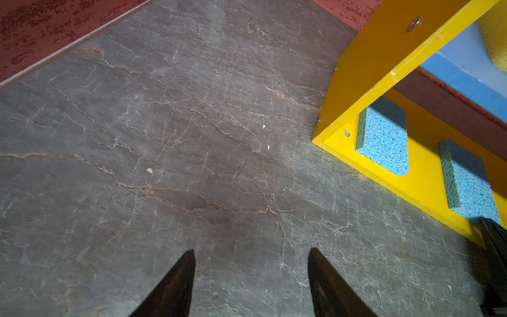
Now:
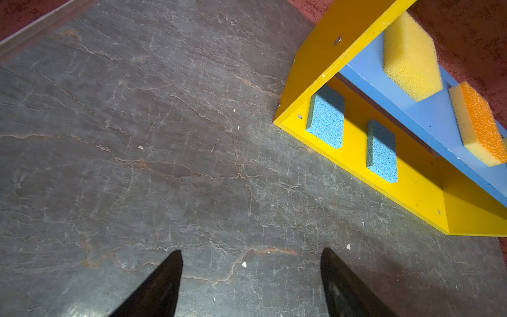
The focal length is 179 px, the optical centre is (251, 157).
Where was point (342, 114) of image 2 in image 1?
[404, 130]
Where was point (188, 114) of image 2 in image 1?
[209, 131]
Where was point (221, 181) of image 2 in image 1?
[245, 216]
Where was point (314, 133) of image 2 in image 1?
[368, 154]
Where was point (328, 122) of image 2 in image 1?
[386, 141]
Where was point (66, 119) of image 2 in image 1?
[72, 136]
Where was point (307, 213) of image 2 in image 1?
[364, 268]
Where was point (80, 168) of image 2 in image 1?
[76, 195]
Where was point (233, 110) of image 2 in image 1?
[262, 126]
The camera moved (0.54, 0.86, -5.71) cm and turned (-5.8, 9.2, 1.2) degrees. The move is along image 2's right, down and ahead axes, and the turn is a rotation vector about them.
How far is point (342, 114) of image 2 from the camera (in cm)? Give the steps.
Same point in image 1: (404, 130)
Lens distortion: small
Without the rotation = (404, 130) rotated by (5.8, -9.2, -1.2) degrees = (362, 113)
Parallax in x = 362 - 342 = 20 px
Pixels from centre = 362 - 251 = 111 px
Depth = (focal length * move right - pixels from centre * move ahead) / parallax = (179 * 0.54 - 111 * (-5.71)) / 20 = (96.66 - (-633.81)) / 20 = 730.47 / 20 = 36.5 cm
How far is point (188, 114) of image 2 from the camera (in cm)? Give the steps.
Same point in image 1: (209, 131)
Lens distortion: small
Without the rotation = (209, 131) rotated by (5.8, -9.2, -1.2) degrees = (175, 111)
Parallax in x = 175 - 188 = -13 px
Pixels from centre = 175 - 251 = -76 px
Depth = (focal length * move right - pixels from centre * move ahead) / parallax = (179 * 0.54 - (-76) * (-5.71)) / (-13) = (96.66 - 433.96) / (-13) = -337.3 / (-13) = 25.9 cm
